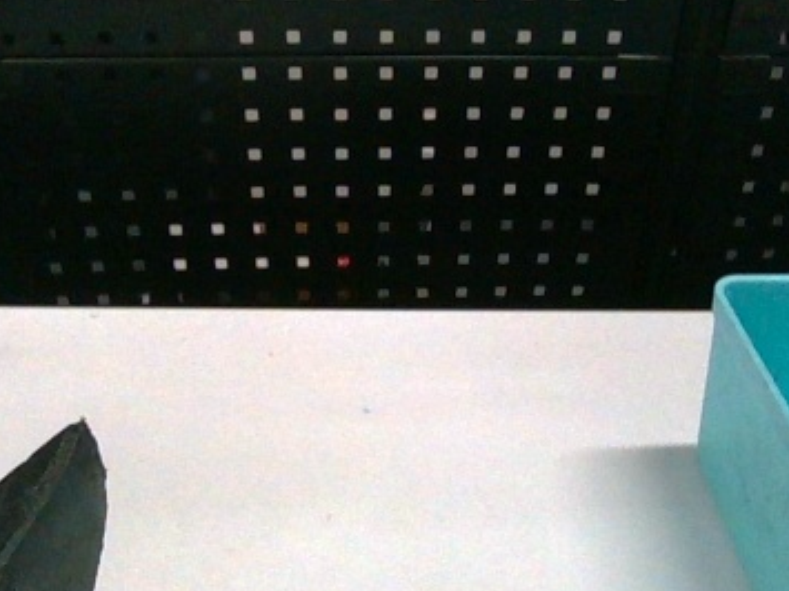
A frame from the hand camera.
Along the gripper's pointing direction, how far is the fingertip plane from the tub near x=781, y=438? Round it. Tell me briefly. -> About 18 centimetres along the axis.
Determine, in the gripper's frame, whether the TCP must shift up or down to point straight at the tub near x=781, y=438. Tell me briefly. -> It's down.
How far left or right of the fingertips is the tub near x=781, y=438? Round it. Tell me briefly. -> Around 14 centimetres to the right.
